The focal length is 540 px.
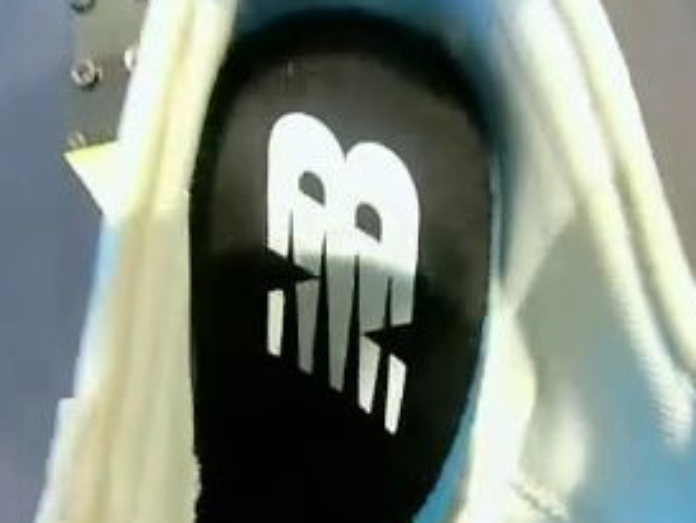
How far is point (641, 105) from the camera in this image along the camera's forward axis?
16.6 cm

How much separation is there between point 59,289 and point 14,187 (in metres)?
0.040

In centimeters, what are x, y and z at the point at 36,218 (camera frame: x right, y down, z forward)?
(-9.5, -1.8, 14.7)

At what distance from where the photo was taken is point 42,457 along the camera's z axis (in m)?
0.132

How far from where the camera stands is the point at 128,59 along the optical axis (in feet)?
0.334

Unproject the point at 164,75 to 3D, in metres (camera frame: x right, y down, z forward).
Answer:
(-0.024, -0.026, 0.067)

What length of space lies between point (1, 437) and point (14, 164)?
0.087 m

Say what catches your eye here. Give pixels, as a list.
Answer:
- black insole [342, 309]

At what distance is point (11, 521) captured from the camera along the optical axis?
12.7 centimetres

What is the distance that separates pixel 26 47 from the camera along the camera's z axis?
6.27 inches

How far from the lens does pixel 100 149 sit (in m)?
0.098

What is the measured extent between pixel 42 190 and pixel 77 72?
0.207ft

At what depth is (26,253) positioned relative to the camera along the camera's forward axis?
0.144 m

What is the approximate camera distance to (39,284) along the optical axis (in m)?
0.143
